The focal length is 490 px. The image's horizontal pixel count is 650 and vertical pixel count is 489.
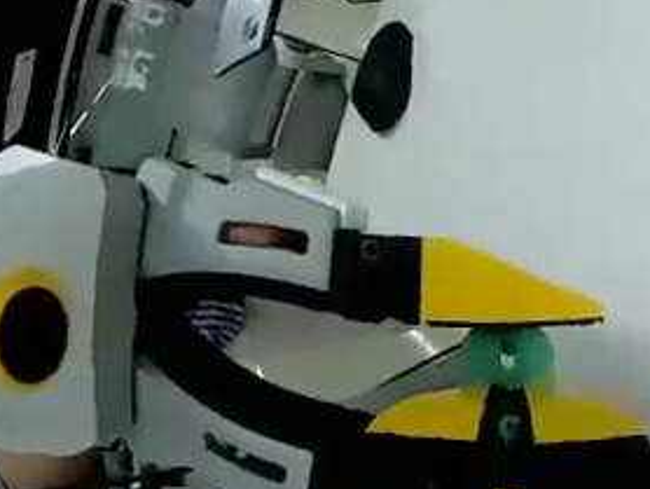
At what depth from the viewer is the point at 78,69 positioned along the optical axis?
14.728 ft

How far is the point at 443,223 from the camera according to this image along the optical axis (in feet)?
1.16

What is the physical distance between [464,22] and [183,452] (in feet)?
1.15

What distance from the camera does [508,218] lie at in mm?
290

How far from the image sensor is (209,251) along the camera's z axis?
0.13 m

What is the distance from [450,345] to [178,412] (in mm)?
241

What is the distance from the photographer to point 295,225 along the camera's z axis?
126 mm

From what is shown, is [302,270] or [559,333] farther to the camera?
[559,333]

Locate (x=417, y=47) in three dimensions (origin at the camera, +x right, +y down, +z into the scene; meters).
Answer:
(0.077, -0.173, 0.407)

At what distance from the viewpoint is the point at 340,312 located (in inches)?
4.82

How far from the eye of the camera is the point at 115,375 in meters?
0.13

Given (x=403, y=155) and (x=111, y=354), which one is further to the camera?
(x=403, y=155)

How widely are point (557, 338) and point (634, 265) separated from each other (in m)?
0.06

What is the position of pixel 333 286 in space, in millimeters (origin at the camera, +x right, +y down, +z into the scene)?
(2, 10, 122)

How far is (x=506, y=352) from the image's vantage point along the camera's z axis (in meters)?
0.12

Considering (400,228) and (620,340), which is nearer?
(620,340)

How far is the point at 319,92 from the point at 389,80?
1182mm

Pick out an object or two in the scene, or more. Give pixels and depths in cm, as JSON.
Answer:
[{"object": "green hook assembly", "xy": [508, 361], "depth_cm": 12.2}]
